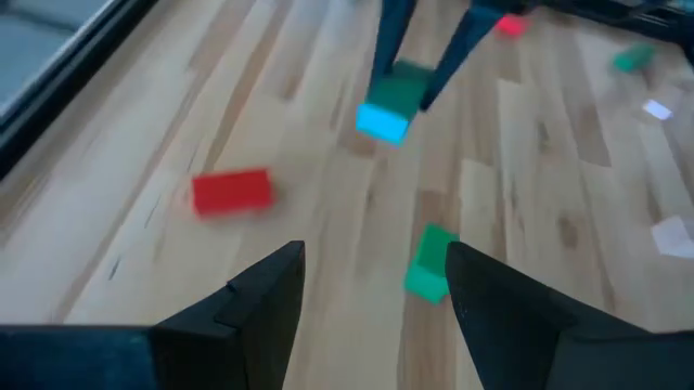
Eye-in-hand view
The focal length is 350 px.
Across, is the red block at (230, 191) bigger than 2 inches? No.
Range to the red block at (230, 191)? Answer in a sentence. It's about 11.0 inches away.
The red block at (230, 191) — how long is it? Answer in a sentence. It's about 2.4 inches long.
